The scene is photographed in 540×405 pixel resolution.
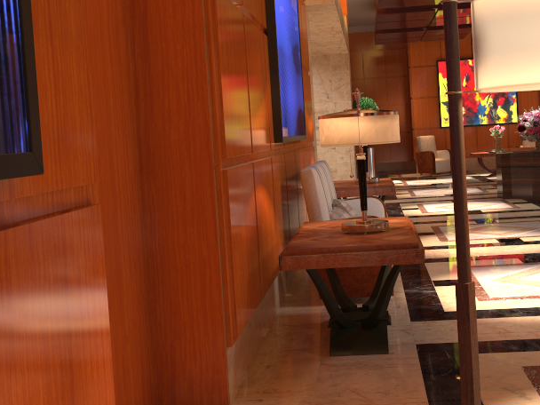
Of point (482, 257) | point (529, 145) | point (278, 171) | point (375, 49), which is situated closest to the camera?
point (278, 171)

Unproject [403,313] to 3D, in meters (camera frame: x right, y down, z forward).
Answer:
(0.85, 0.70, 5.01)

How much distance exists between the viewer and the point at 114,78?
10.5 ft

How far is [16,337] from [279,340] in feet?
10.6

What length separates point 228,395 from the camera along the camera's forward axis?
3.53 m

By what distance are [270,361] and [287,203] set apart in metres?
1.86

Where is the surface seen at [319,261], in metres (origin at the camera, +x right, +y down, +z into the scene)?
(0.25, 0.29, 3.91)

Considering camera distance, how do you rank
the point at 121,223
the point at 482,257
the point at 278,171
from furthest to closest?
the point at 482,257
the point at 278,171
the point at 121,223

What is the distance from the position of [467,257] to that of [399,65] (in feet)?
69.0

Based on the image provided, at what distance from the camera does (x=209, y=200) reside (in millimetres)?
3449

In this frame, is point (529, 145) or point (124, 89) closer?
point (124, 89)

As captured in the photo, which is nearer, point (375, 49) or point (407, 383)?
point (407, 383)

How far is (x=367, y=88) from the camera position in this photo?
2223 centimetres

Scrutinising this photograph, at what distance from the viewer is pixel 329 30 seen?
11853 millimetres

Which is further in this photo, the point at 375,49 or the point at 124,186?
the point at 375,49

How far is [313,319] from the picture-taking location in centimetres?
503

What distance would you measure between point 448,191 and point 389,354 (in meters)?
10.3

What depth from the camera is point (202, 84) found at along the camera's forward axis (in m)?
3.41

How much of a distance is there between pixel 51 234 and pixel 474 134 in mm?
19199

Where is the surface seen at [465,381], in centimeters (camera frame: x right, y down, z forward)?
(42, 39, 169)

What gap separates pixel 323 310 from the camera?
17.3 feet

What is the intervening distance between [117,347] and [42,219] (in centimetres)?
163

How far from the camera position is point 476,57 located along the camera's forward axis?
64.4 inches
